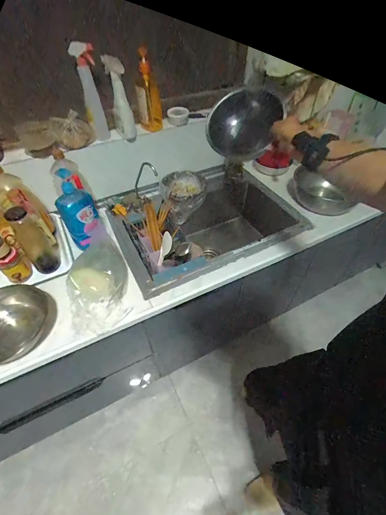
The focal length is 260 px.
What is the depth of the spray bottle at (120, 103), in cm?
96.2
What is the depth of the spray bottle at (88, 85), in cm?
92.9
